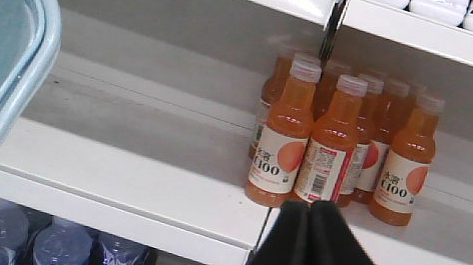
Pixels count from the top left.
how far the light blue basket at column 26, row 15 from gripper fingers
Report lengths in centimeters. 23.1 cm
